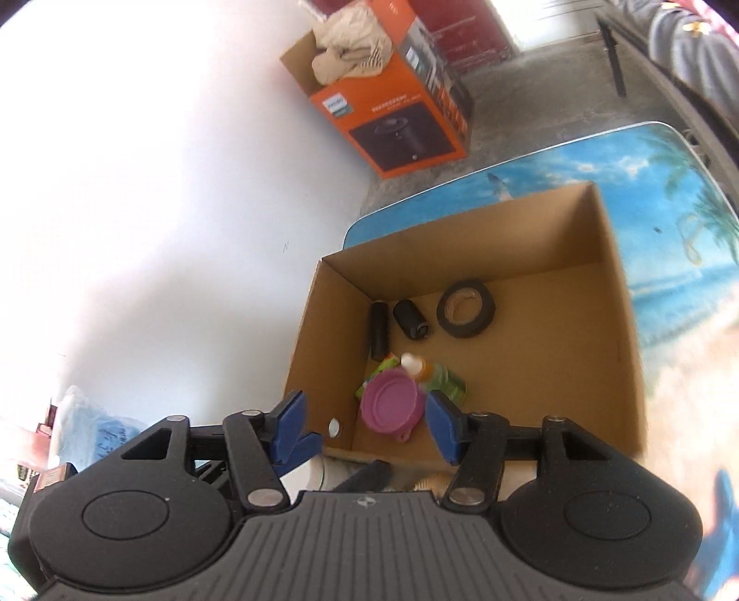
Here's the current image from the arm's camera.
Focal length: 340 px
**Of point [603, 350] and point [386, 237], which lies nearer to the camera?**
I'd say point [603, 350].

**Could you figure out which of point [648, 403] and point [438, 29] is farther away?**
I'd go with point [438, 29].

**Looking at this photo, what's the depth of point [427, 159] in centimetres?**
Maybe 126.7cm.

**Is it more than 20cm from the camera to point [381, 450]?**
yep

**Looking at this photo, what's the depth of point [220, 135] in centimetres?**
It's roughly 90.3cm from the lens.

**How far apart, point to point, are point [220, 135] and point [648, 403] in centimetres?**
It's about 116.5cm.

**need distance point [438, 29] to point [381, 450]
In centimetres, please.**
About 189.8cm.

